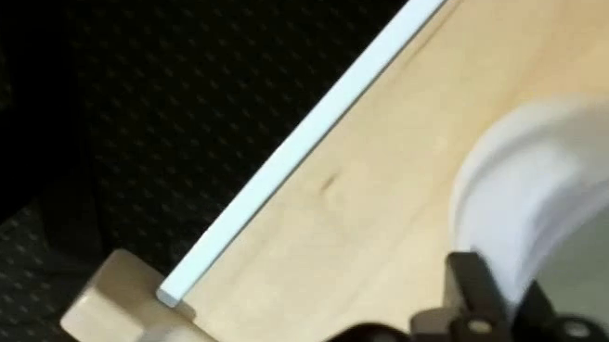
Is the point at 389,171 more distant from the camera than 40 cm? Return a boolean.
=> False
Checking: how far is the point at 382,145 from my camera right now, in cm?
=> 24 cm
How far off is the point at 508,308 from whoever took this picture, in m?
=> 0.14 m
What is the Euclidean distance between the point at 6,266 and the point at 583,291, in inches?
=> 37 in
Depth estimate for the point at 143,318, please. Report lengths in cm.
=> 24 cm
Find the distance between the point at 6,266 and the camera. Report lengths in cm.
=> 101 cm
